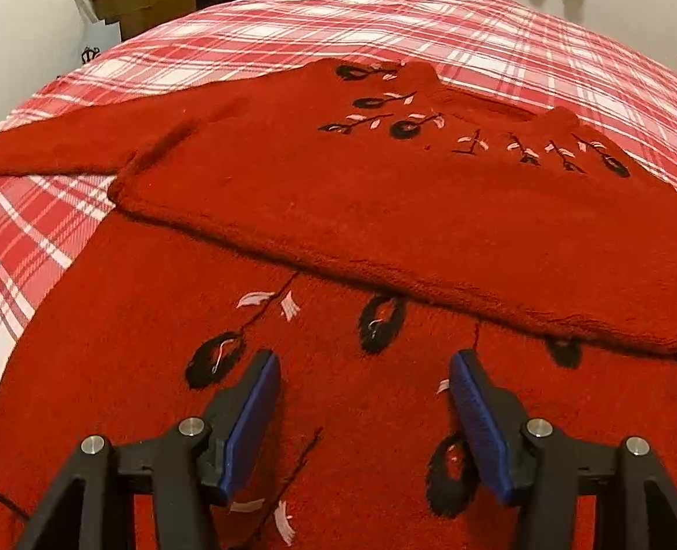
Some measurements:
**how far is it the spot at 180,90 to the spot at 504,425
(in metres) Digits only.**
0.372

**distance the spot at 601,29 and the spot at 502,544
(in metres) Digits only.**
2.139

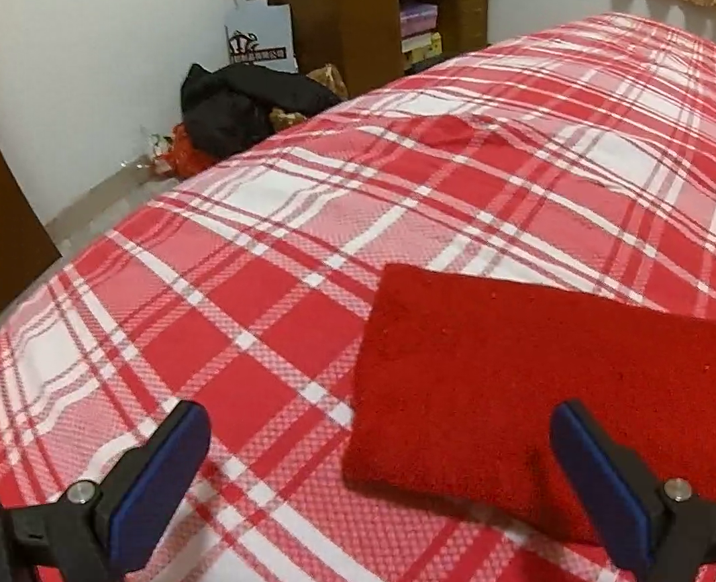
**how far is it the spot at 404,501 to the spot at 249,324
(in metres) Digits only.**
0.090

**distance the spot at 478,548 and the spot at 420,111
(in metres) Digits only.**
0.270

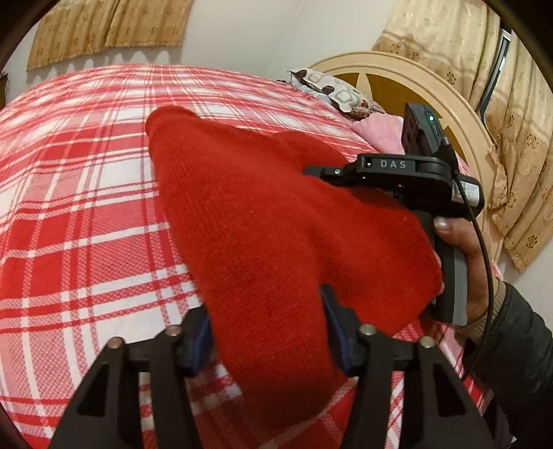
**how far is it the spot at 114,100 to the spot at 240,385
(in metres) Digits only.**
0.499

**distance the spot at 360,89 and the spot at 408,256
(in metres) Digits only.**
1.230

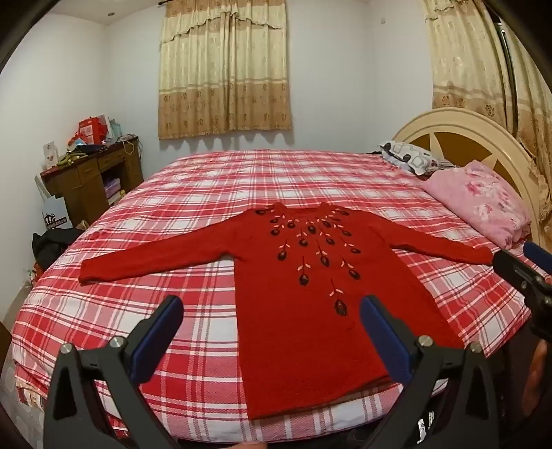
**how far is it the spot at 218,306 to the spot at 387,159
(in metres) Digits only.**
1.489

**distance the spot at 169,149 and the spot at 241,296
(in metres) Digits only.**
2.337

